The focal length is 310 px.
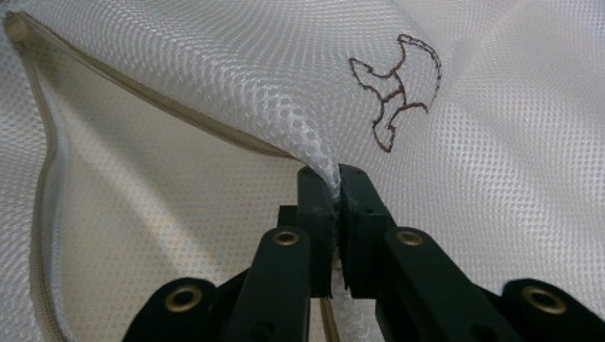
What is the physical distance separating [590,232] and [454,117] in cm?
11.2

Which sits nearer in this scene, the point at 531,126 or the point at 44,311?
the point at 44,311

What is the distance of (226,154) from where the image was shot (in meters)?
0.190

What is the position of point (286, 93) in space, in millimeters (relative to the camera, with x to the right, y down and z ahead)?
(-6, -29, 118)

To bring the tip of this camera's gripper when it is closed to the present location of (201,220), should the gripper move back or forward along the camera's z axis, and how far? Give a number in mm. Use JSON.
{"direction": "forward", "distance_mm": 65}

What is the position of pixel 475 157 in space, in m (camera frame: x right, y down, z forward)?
(0.118, -0.009, 0.210)

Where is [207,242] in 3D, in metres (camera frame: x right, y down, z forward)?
(-0.052, 0.040, 0.172)

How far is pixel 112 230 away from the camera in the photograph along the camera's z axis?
170 mm

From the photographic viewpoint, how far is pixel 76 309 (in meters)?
0.151

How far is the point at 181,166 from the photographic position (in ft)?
0.619

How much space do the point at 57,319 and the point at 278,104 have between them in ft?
0.472

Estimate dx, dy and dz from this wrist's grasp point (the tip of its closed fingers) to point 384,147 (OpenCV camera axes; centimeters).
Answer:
(4.5, -2.2, 8.9)

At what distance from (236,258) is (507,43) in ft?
0.877

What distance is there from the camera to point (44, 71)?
0.637 ft

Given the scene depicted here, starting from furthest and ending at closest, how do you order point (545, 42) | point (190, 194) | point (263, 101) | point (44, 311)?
point (545, 42), point (190, 194), point (44, 311), point (263, 101)

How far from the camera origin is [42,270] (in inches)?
6.04

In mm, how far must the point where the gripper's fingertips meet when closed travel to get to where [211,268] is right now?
91

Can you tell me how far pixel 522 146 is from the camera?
22.0 cm

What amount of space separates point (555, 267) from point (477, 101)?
0.122 m

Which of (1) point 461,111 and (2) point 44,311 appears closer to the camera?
(2) point 44,311

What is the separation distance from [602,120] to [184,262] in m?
0.298

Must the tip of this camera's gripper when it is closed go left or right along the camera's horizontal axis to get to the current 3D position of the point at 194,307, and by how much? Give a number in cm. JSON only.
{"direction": "left", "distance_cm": 2.9}

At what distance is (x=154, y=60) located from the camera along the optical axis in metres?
0.145

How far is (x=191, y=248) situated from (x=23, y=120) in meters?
0.128

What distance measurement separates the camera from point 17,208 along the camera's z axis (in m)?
0.163

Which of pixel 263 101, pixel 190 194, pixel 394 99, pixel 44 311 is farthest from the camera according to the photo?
pixel 394 99

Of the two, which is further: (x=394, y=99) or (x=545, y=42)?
(x=545, y=42)
